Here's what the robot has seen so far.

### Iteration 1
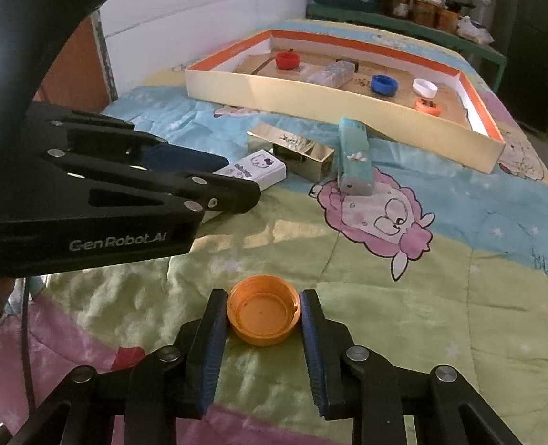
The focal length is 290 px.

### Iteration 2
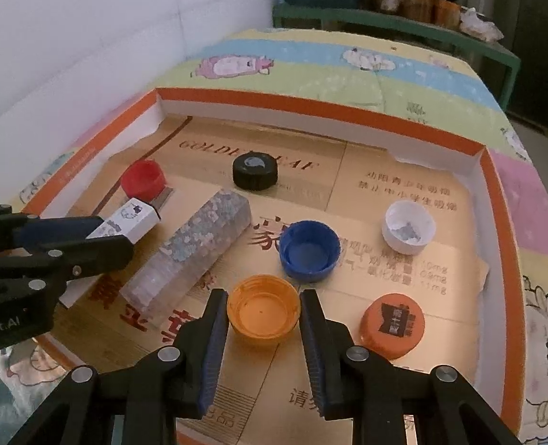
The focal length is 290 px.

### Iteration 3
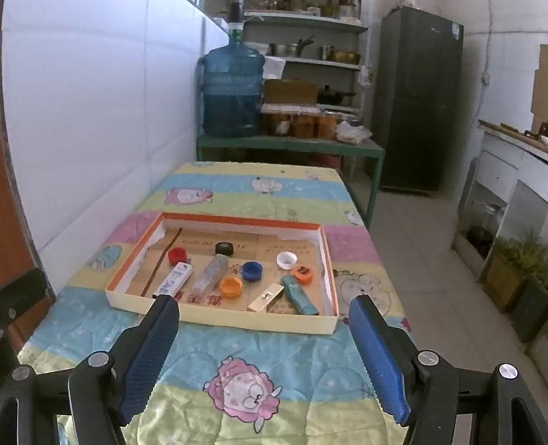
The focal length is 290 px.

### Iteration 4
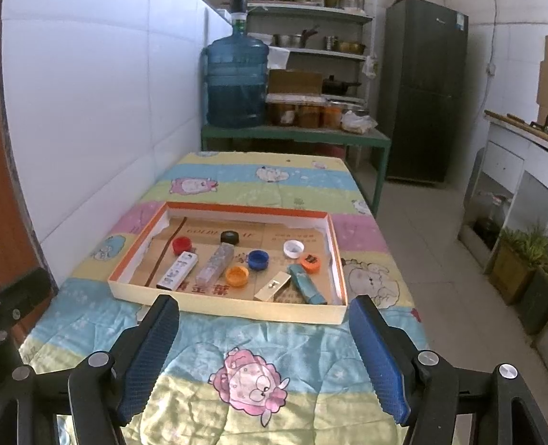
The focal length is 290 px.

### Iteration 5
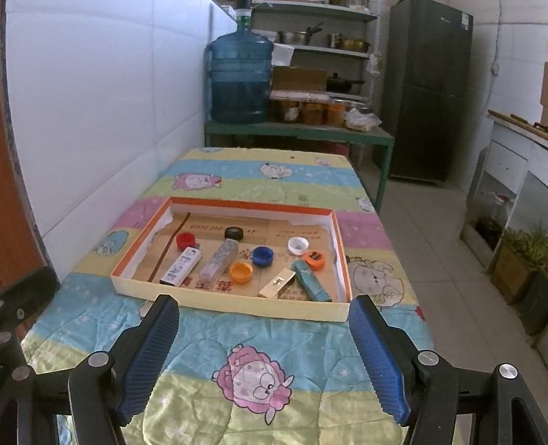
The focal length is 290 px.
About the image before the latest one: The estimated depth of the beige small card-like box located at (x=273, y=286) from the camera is 36.5cm.
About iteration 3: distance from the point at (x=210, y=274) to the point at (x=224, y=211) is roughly 23.7cm
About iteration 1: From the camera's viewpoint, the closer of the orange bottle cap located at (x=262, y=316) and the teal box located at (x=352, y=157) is the orange bottle cap.
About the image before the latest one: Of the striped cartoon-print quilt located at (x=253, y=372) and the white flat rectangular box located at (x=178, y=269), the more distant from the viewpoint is the white flat rectangular box.
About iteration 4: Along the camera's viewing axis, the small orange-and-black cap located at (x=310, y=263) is 41.5cm out.
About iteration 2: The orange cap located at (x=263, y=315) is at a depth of 12.0cm.
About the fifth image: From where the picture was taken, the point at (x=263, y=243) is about 45.5cm away.
